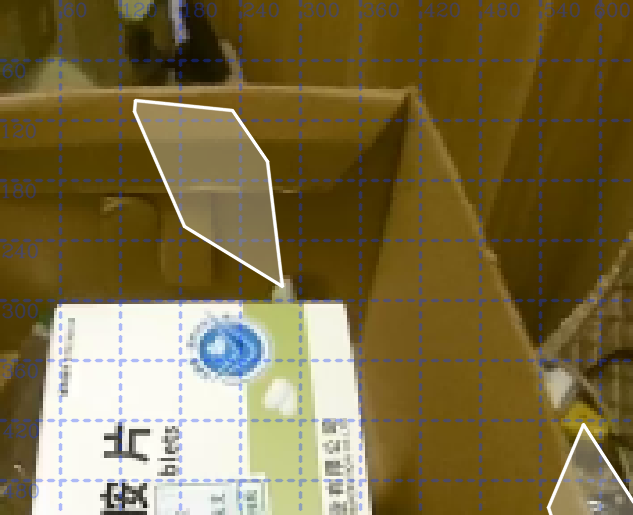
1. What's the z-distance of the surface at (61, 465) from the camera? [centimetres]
12.9
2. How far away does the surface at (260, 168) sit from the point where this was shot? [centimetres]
25.2
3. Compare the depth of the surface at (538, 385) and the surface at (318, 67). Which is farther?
surface at (318, 67)
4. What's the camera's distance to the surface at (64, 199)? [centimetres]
25.0
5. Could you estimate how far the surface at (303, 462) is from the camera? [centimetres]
13.6
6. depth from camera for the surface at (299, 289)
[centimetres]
29.8
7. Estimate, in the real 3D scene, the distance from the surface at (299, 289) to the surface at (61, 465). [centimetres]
17.7
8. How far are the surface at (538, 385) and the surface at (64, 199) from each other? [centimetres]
17.5
